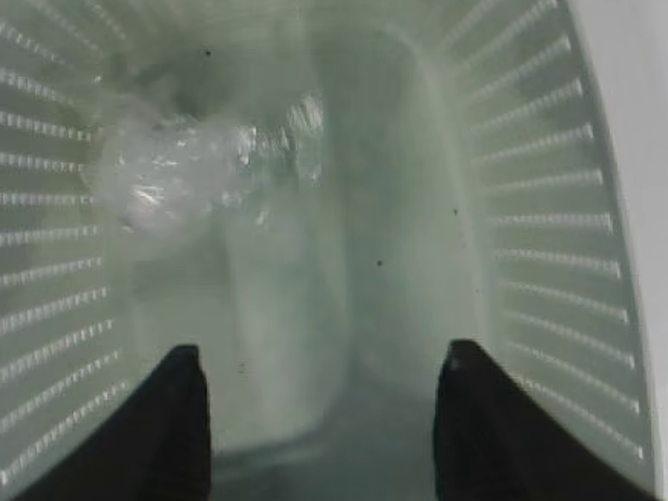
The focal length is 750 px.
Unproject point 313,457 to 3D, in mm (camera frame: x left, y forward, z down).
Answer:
(7, 272, 73)

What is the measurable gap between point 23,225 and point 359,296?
0.373ft

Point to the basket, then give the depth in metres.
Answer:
(553,160), 0.213 metres

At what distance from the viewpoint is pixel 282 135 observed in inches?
10.31

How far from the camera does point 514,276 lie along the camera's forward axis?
0.255m

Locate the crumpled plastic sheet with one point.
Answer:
(193, 167)

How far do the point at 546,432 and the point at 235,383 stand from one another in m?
0.190

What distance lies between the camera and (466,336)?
269 mm

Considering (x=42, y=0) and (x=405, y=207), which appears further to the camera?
(x=405, y=207)

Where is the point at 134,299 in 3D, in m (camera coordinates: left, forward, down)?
(0.070, 0.264, 0.017)

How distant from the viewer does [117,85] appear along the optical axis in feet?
0.824

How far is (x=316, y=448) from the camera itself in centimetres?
27.1

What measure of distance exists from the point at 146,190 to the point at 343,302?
0.261 feet

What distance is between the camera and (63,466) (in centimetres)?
8.4

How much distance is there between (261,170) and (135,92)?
1.98 inches

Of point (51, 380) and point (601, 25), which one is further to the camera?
point (601, 25)

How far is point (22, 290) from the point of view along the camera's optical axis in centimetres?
21.0

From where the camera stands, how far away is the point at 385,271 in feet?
0.877

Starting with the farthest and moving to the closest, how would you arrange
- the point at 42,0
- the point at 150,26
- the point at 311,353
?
the point at 311,353, the point at 150,26, the point at 42,0
